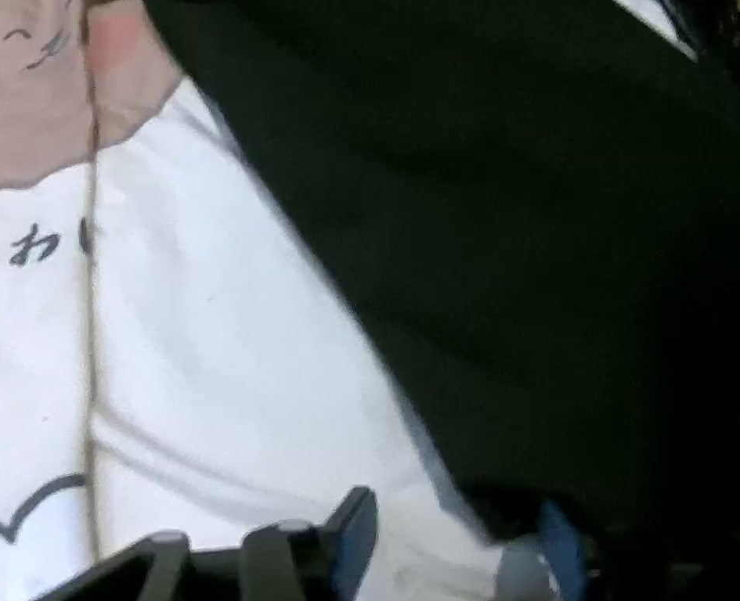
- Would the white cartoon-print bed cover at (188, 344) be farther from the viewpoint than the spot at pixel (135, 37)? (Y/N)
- N
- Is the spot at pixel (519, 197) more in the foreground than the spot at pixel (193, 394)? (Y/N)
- N
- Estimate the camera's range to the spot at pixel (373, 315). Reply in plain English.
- Close to 18.7 centimetres.
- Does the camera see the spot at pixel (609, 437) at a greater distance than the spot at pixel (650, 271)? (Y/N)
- N
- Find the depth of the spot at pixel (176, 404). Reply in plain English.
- I'd say 16.7 centimetres.
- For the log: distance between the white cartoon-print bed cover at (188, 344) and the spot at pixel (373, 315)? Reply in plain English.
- Close to 6.2 centimetres.
